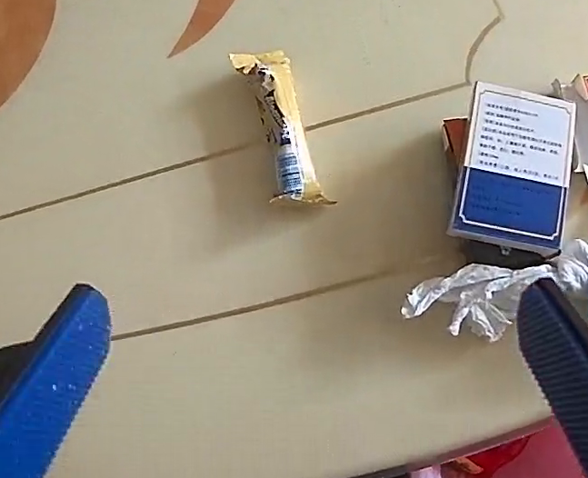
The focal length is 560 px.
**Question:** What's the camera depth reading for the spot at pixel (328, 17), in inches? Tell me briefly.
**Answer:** 14.2 inches or so.

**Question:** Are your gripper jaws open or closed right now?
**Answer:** They are open, with a wide gap between them.

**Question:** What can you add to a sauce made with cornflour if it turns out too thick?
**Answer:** A splash of water or stock

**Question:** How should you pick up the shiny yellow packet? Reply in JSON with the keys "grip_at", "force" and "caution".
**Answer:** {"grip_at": "across the middle, from its two long sides", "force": "gentle", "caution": "avoid squeezing hard, as whatever is inside could be crushed"}

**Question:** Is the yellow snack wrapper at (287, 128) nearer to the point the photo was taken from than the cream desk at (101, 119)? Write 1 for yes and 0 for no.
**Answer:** 1

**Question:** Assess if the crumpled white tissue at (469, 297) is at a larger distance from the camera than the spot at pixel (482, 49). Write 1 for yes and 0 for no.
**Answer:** 0

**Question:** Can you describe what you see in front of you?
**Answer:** I'm looking down at a cream tabletop with thin brown lines and some orange shapes on it. A shiny yellow packet lies by itself near the top, while a box with printed text and a crumpled white item are grouped on the right. My two blue gripper jaws show at the lower left and right, and something red and pink is visible past the table's edge.

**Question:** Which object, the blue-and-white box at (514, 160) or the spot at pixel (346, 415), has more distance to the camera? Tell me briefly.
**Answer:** The spot at pixel (346, 415).

